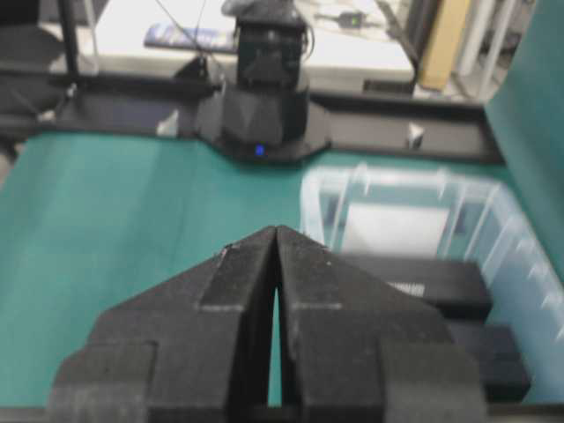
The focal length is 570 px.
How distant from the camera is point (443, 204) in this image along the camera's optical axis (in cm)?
53.6

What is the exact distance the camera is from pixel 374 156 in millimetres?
841

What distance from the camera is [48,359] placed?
0.526 metres

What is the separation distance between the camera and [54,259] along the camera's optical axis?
62.1cm

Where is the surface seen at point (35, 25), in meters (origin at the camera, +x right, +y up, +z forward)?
(-0.719, 0.573, 1.691)

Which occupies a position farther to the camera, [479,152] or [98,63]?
[98,63]

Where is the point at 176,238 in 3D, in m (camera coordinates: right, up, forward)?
(-0.118, -0.023, 0.664)

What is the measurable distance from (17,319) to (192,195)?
0.851 feet

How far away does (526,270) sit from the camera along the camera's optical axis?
46.1 centimetres

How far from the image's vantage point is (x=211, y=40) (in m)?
1.127

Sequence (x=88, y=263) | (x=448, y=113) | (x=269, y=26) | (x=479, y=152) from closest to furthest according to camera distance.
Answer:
(x=88, y=263) < (x=269, y=26) < (x=479, y=152) < (x=448, y=113)

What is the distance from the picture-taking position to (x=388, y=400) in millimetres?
78

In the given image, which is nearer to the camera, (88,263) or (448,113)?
(88,263)

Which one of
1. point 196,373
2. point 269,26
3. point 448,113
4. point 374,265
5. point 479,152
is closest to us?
point 196,373

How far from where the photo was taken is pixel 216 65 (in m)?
1.013

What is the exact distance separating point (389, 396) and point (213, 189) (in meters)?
0.675

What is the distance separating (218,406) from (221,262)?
0.044 meters

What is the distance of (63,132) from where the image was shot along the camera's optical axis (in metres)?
0.813

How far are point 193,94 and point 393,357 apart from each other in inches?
34.53

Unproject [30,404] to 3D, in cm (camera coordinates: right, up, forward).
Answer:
(-21.2, -15.9, 48.9)

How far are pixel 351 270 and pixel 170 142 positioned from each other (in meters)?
0.740

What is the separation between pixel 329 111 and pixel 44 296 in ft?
1.741

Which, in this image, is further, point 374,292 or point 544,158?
point 544,158
